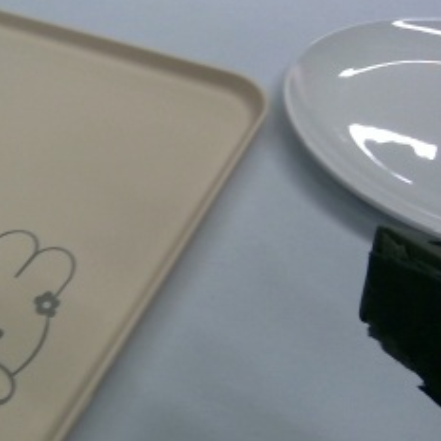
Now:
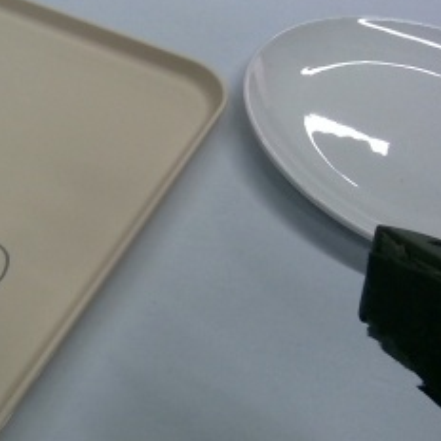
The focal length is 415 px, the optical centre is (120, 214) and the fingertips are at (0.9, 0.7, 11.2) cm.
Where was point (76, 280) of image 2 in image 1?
[138, 279]
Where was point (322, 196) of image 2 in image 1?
[372, 193]
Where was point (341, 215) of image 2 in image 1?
[392, 208]
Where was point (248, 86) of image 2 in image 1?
[288, 91]
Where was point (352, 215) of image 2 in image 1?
[406, 210]
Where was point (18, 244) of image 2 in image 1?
[81, 249]
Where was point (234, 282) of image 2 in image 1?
[287, 277]
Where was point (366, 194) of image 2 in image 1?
[419, 189]
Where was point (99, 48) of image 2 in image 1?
[142, 68]
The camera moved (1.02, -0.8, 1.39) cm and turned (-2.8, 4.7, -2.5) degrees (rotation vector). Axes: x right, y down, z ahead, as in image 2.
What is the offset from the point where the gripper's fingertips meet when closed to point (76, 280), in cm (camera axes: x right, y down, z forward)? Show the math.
In image 1: (138, 279)
Lens distortion: small
Without the rotation = (138, 279) rotated by (2.8, -4.7, 2.5) degrees = (102, 258)
Disparity in x = 102 − 76 = 26 px
Pixels from centre = 102 − 120 = -18 px
Depth = (focal length × move right − pixels from centre × move ahead) ÷ disparity = (415 × 1.02 − (-18) × 1.39) ÷ 26 = (423.3 − (-25.02)) ÷ 26 = 448.32 ÷ 26 = 17.2 cm
Right of the camera = (x − centre x) × depth ÷ focal length = (76 − 120) × 17.2 ÷ 415 = -1.8 cm
Down from the camera = (y − centre y) × depth ÷ focal length = (280 − 214) × 17.2 ÷ 415 = 2.7 cm
From the fingertips = (right, down, depth) − fingertips = (-1.8, 2.7, 17.2) − (0.9, 0.7, 11.2) = (-2.7, 2.0, 6.0) cm
Is that point where the fingertips would close? no
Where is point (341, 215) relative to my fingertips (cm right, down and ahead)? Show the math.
In image 1: (392, 208)
Lens distortion: small
Without the rotation = (392, 208) rotated by (2.8, -4.7, 2.5) degrees = (346, 199)
Disparity in y = 199 − 215 = -16 px
Pixels from centre = 199 − 214 = -15 px
Depth = (focal length × move down − pixels from centre × move ahead) ÷ disparity = (415 × (-0.8) − (-15) × 1.39) ÷ (-16) = (-332 − (-20.85)) ÷ (-16) = -311.15 ÷ (-16) = 19.4 cm
Right of the camera = (x − centre x) × depth ÷ focal length = (341 − 120) × 19.4 ÷ 415 = 10.3 cm
Down from the camera = (y − centre y) × depth ÷ focal length = (215 − 214) × 19.4 ÷ 415 = 0.0 cm
From the fingertips = (right, down, depth) − fingertips = (10.3, 0.0, 19.4) − (0.9, 0.7, 11.2) = (9.4, -0.7, 8.2) cm
Is that point where the fingertips would close? no
